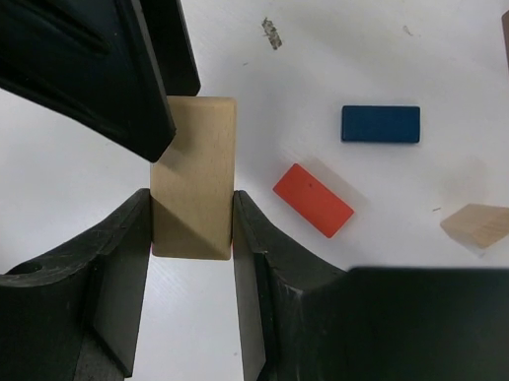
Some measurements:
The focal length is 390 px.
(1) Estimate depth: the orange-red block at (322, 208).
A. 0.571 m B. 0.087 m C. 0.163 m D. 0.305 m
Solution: D.
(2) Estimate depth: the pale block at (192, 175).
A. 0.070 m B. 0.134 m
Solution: B.
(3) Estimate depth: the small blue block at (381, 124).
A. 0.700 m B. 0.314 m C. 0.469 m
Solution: B.
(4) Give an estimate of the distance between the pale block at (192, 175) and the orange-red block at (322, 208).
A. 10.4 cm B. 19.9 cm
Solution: B.
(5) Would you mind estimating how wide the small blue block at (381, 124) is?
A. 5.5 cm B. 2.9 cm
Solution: B.
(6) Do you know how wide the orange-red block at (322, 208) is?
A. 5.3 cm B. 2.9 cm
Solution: B.
